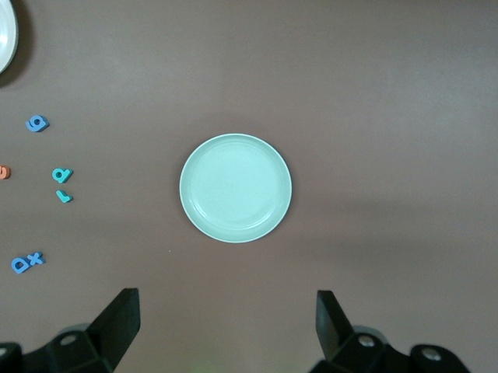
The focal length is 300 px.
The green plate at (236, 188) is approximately 20 cm in width.
